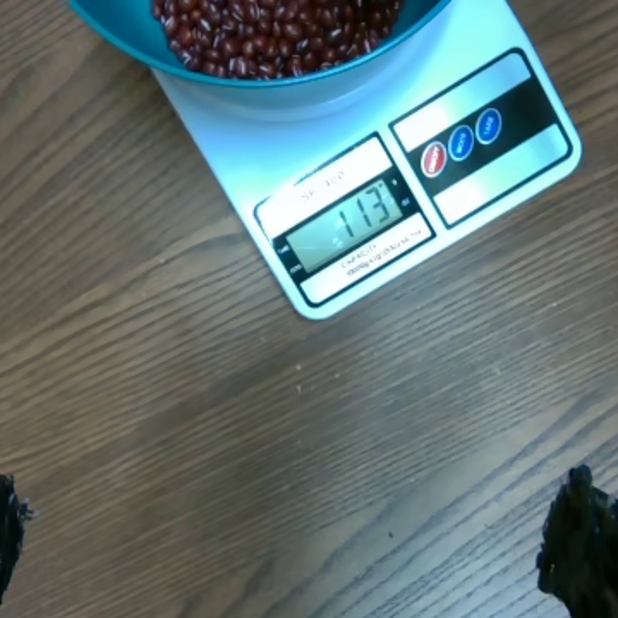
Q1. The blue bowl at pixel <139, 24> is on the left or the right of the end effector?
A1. Left for the blue bowl at pixel <139, 24>.

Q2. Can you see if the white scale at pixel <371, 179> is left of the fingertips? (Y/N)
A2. N

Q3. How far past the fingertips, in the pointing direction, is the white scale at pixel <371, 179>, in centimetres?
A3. Roughly 18.6 centimetres.

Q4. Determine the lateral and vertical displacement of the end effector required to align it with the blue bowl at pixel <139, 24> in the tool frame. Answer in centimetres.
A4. The alignment correction needed for the blue bowl at pixel <139, 24> in the gripper's own frame is 6.2 centimetres left and 7.7 centimetres up.

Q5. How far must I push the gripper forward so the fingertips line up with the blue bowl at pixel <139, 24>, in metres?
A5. The blue bowl at pixel <139, 24> is 0.183 metres ahead.

